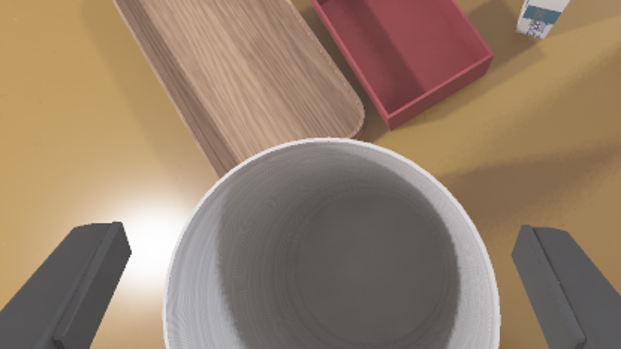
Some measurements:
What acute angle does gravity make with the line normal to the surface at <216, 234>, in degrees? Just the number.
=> 90
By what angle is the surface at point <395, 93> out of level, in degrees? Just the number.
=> 0
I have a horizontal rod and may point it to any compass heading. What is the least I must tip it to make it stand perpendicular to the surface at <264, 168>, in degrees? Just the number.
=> 0
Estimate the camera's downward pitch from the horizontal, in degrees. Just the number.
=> 76
